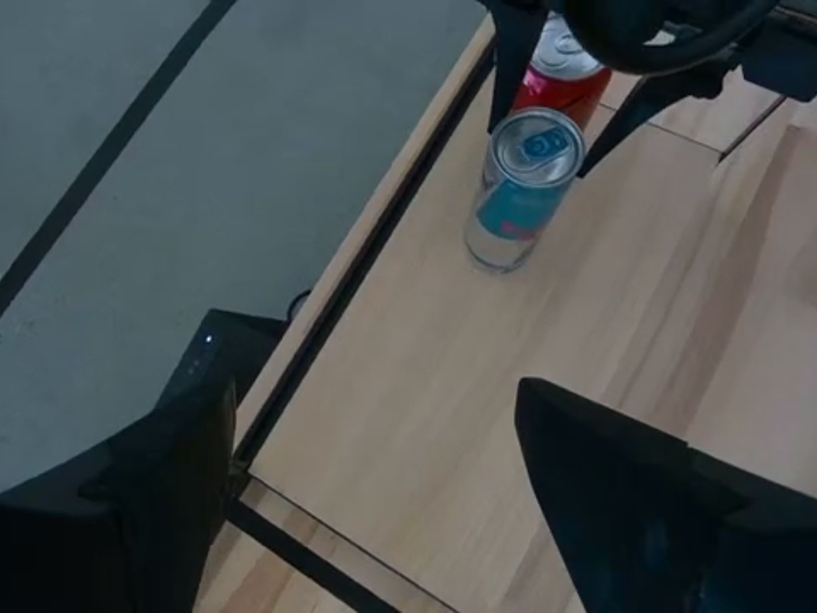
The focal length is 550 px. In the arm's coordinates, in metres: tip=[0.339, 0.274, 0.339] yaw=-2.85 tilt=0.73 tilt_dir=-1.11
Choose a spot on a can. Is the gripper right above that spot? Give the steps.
Can: pixel (535, 143)
Going straight down, the gripper lands at: (421, 490)
Gap right in the picture ≈ 0.076 m
Gap up in the picture ≈ 0.177 m
Picture right, in the arm's axes = (cos(yaw), sin(yaw)) = (cos(-2.85), sin(-2.85)) = (-0.958, -0.287)
Picture up, in the arm's axes = (-sin(yaw), cos(yaw)) = (0.287, -0.958)
Move = gap right × picture right + gap up × picture up = 0.076 × (-0.958, -0.287) + 0.177 × (0.287, -0.958) = (-0.022, -0.191) m
Target = tip + move = (0.339, 0.274) + (-0.022, -0.191) = (0.317, 0.083) m
Distance to move = √((-0.022)² + (-0.191)²) = 0.192 m
Lined up (within 0.02 m)? 0.192 ≥ 0.02, so no
